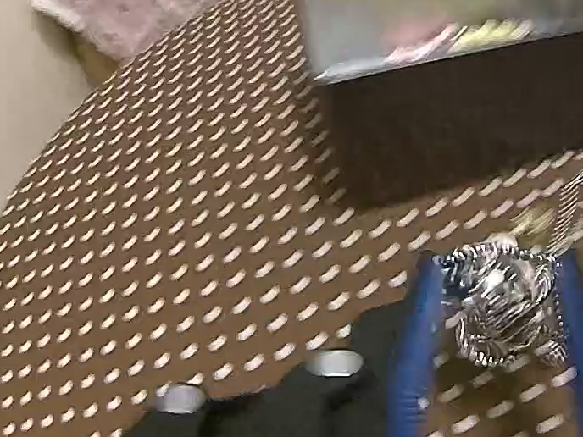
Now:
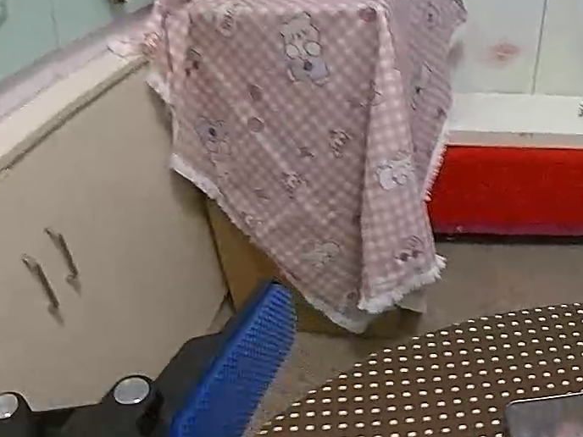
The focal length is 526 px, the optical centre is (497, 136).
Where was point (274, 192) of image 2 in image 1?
[135, 1]
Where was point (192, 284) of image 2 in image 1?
hidden
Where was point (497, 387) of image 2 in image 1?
hidden
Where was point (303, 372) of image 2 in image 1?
hidden
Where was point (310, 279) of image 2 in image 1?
hidden
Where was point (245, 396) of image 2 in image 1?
on the gripper
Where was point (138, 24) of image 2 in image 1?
out of view
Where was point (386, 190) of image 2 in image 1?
out of view
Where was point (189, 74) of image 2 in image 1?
out of view
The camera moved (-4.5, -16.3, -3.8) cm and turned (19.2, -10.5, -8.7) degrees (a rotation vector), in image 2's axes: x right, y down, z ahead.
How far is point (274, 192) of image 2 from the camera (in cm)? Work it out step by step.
Match in image 1: (135, 1)
Lens distortion: too large to triangulate
Depth by eye ≈ 99.5 cm
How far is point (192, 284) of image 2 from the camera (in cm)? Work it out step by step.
Match in image 1: hidden, so can't triangulate
Depth by eye ≈ 100.0 cm
